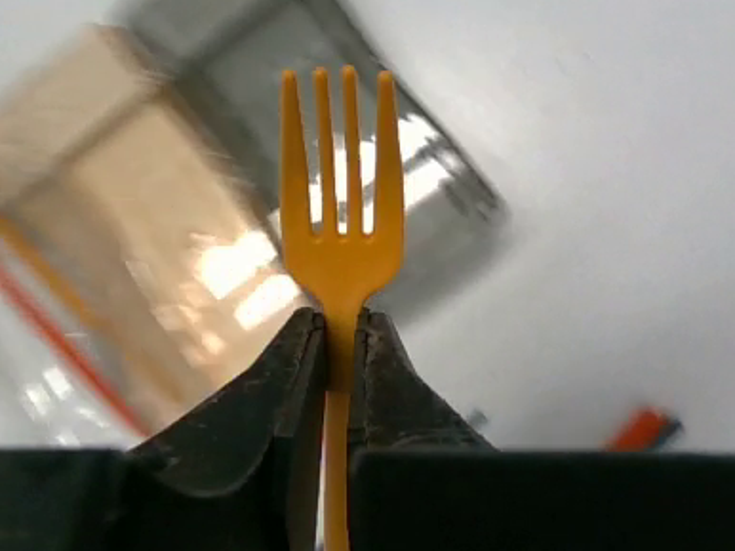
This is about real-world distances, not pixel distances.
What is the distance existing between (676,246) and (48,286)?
11.05 inches

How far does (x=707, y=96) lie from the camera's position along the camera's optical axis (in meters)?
0.332

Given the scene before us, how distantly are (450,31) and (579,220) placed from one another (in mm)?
106

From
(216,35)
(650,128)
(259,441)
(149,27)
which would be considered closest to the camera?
(259,441)

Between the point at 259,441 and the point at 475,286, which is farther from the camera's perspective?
the point at 475,286

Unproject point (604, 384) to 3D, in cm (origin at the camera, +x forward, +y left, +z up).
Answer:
(33.8, -10.7, -4.9)

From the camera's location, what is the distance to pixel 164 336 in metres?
0.360

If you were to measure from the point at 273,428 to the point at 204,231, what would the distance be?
28.3 cm

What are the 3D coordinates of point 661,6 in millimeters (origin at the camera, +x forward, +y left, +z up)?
(334, -134, 122)

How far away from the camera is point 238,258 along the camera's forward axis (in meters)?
0.359

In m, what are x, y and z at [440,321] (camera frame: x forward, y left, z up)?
(0.347, -0.034, -0.021)

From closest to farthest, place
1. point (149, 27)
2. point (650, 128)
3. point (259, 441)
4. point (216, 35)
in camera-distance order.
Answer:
point (259, 441) < point (149, 27) < point (650, 128) < point (216, 35)

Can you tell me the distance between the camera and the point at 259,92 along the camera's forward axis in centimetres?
35.7

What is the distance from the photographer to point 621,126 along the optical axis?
1.104 ft

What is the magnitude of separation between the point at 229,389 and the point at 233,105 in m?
0.279

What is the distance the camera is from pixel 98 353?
326 millimetres

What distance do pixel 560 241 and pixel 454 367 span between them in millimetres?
75

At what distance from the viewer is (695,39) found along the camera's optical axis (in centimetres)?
33.2

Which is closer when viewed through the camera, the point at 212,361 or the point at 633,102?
the point at 633,102

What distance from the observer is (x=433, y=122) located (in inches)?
13.67

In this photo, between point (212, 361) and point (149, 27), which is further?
point (212, 361)

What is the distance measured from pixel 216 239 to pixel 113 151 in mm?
68

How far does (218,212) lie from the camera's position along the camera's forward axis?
1.180ft
